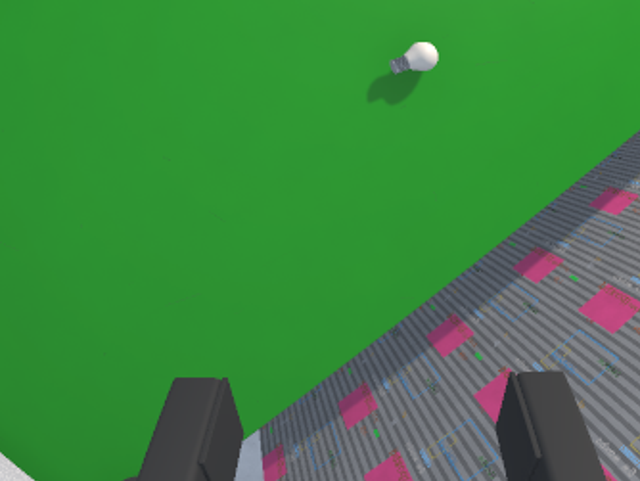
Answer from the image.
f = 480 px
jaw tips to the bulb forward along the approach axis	0.295 metres.
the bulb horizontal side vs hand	Right.
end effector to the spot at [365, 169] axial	0.286 metres.
